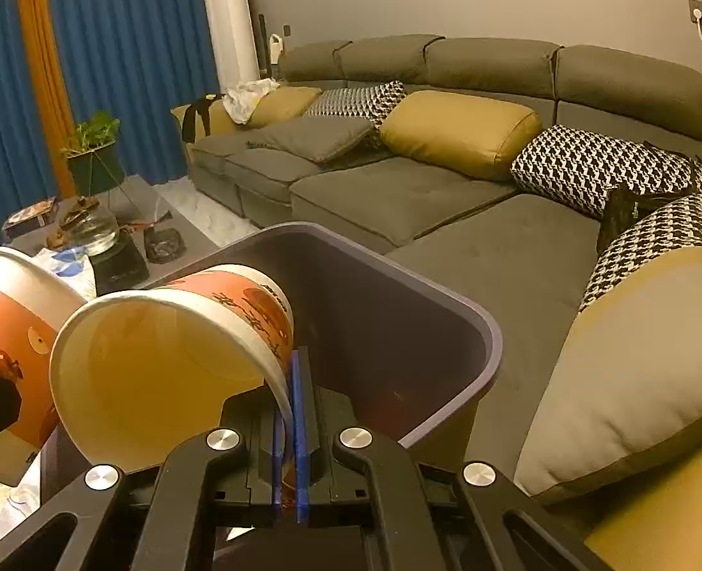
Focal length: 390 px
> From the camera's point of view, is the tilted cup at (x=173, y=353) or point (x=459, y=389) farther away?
point (x=459, y=389)
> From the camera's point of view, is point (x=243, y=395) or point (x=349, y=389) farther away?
point (x=349, y=389)
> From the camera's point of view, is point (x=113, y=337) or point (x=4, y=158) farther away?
point (x=4, y=158)
